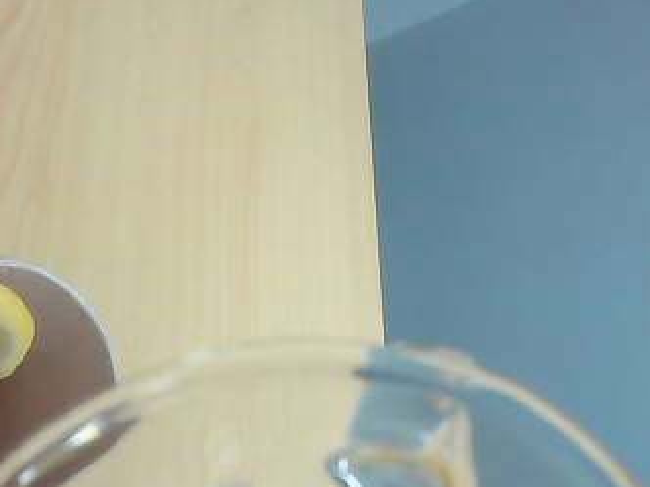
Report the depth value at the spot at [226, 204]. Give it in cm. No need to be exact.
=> 57 centimeters
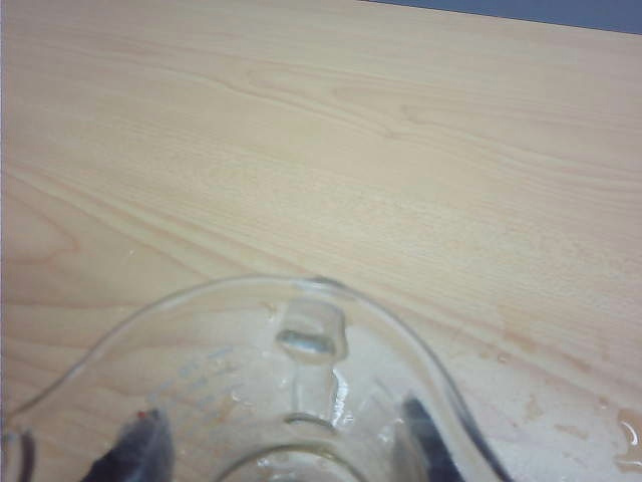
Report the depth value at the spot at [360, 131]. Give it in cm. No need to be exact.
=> 26 centimeters
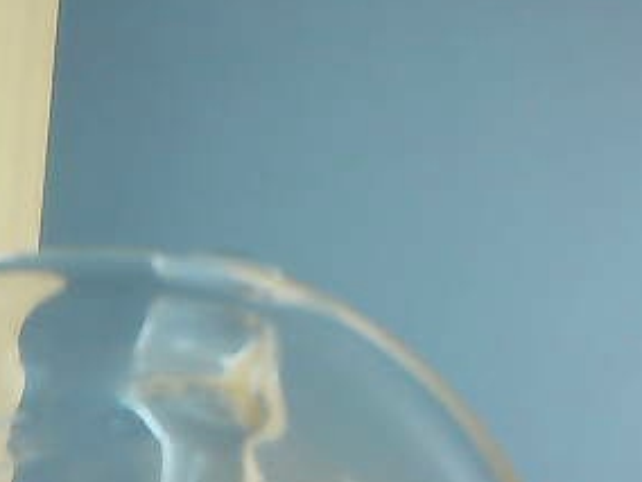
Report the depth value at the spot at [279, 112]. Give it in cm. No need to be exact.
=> 189 centimeters
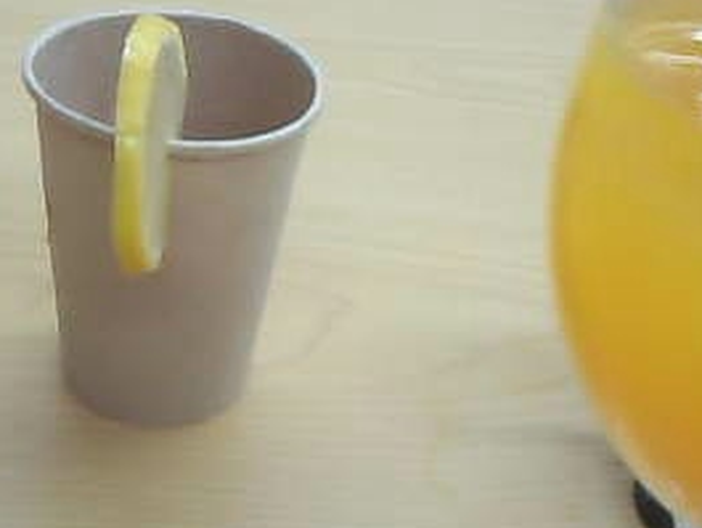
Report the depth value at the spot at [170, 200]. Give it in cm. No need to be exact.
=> 27 centimeters
